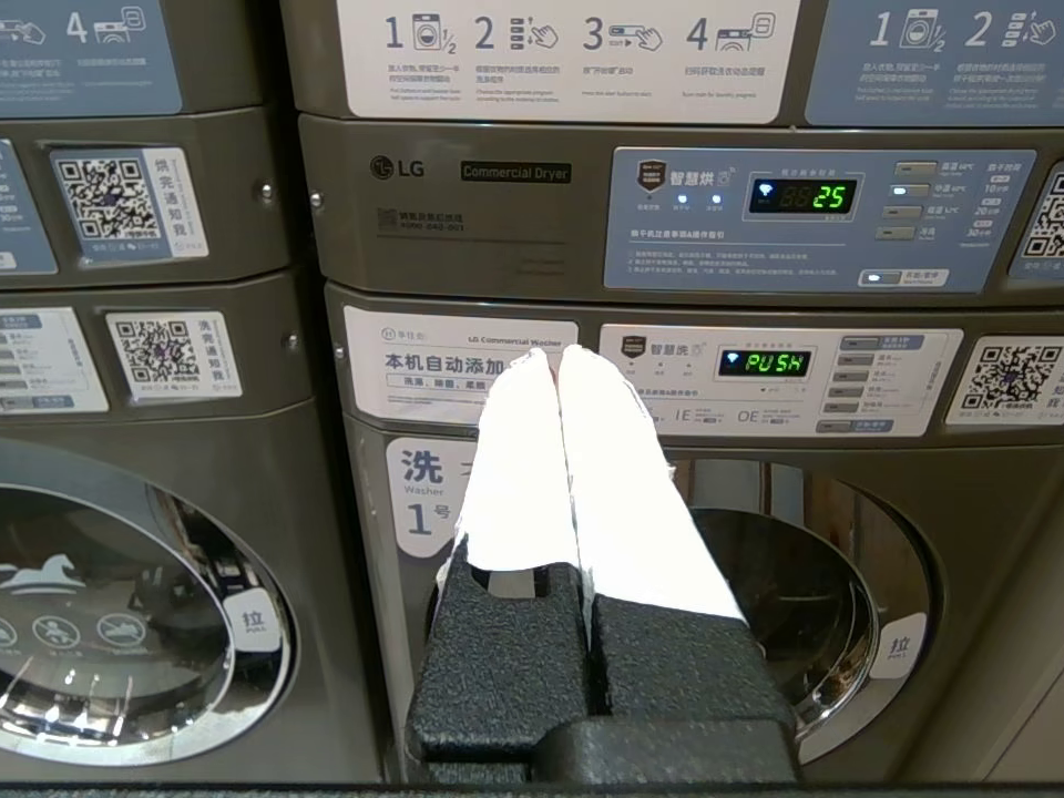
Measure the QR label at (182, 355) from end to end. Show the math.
True size ≈ 9.5 cm
Edges: (120, 357), (231, 354)
Apparent size = √((231 − 120)² + (357 − 354)²) = 111 px
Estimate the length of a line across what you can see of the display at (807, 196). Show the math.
True size ≈ 7.1 cm
Edges: (750, 195), (855, 197)
Apparent size = √((855 − 750)² + (197 − 195)²) = 105 px
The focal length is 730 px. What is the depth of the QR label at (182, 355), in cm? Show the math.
Depth = focal length × true size ÷ apparent size = 730 × 9.5 ÷ 111 = 62.5 cm
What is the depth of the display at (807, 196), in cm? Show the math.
Depth = focal length × true size ÷ apparent size = 730 × 7.1 ÷ 105 = 49.4 cm
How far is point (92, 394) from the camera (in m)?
0.643
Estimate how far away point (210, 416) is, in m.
0.668
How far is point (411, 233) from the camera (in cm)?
54.0
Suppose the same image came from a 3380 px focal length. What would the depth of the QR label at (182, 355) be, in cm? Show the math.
Depth = focal length × true size ÷ apparent size = 3380 × 9.5 ÷ 111 = 289.3 cm
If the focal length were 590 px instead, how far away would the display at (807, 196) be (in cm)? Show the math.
Depth = focal length × true size ÷ apparent size = 590 × 7.1 ÷ 105 = 39.9 cm
